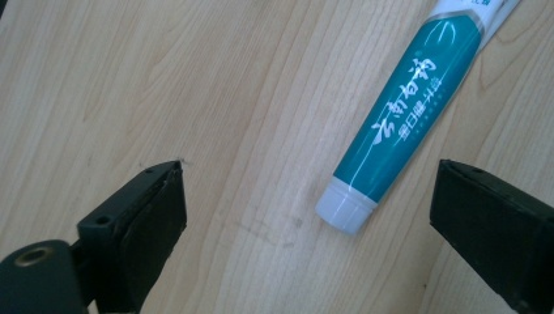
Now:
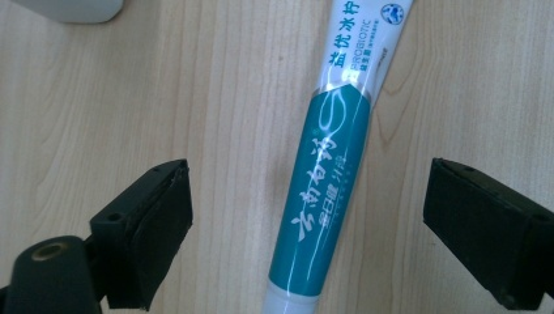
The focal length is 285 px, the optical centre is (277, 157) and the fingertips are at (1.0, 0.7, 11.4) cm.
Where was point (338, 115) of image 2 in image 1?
[446, 41]
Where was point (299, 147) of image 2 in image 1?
[398, 65]
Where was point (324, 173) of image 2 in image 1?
[416, 90]
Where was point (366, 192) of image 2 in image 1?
[447, 131]
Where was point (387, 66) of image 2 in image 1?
[508, 12]
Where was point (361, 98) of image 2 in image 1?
[474, 30]
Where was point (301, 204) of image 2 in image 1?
[385, 113]
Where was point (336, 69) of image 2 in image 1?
[455, 2]
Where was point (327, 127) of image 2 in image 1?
[431, 50]
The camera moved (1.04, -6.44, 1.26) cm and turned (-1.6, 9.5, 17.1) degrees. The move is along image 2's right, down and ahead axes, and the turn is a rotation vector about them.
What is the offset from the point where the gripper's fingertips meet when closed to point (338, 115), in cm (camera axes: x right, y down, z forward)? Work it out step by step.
Match in image 1: (446, 41)
Lens distortion: small
Without the rotation = (446, 41) rotated by (1.6, -9.5, -17.1) degrees = (351, 4)
Disparity in y = 4 - 115 = -111 px
Pixels from centre = 4 - 157 = -153 px
Depth = (focal length * move down - pixels from centre * move ahead) / disparity = (285 * (-6.44) - (-153) * 1.26) / (-111) = (-1835.4 - (-192.78)) / (-111) = -1642.62 / (-111) = 14.8 cm
Right of the camera = (x - centre x) * depth / focal length = (338 - 277) * 14.8 / 285 = 3.2 cm
Down from the camera = (y - centre y) * depth / focal length = (115 - 157) * 14.8 / 285 = -2.2 cm
Offset = (right, down, depth) - fingertips = (3.2, -2.2, 14.8) - (1.0, 0.7, 11.4) = (2.2, -2.9, 3.4) cm
Is that point where the fingertips would close? no
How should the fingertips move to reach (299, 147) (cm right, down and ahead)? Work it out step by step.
Match in image 1: (398, 65)
Lens distortion: small
Without the rotation = (398, 65) rotated by (1.6, -9.5, -17.1) degrees = (315, 37)
Disparity in y = 37 - 147 = -110 px
Pixels from centre = 37 - 157 = -120 px
Depth = (focal length * move down - pixels from centre * move ahead) / disparity = (285 * (-6.44) - (-120) * 1.26) / (-110) = (-1835.4 - (-151.2)) / (-110) = -1684.2 / (-110) = 15.3 cm
Right of the camera = (x - centre x) * depth / focal length = (299 - 277) * 15.3 / 285 = 1.2 cm
Down from the camera = (y - centre y) * depth / focal length = (147 - 157) * 15.3 / 285 = -0.5 cm
Offset = (right, down, depth) - fingertips = (1.2, -0.5, 15.3) - (1.0, 0.7, 11.4) = (0.2, -1.2, 3.9) cm
Is that point where the fingertips would close? no
